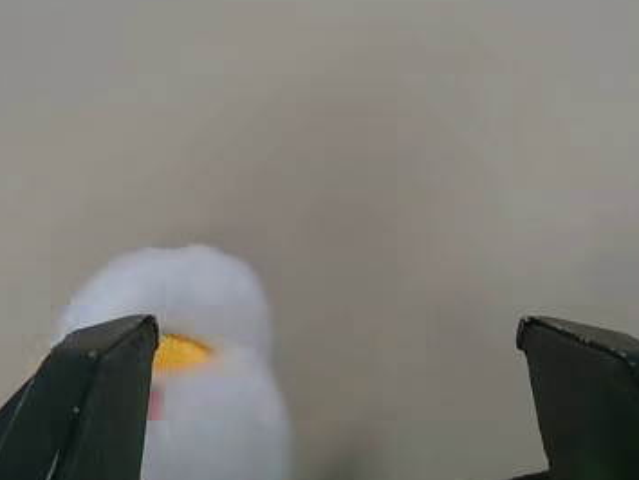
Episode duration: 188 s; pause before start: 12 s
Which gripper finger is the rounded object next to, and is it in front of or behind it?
The rounded object is behind the left gripper finger, which partly covers it.

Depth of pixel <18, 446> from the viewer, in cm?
6.4 centimeters

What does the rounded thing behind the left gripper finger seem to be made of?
Soft, fuzzy fabric, like plush

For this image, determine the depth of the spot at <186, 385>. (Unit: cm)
12.8 centimeters

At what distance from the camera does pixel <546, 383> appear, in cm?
9.9 centimeters

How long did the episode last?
188 s

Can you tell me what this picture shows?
A blurry, soft-looking white object with a yellow-orange patch sits partly behind the left of two dark gripper fingers, against a plain greyish-beige background.

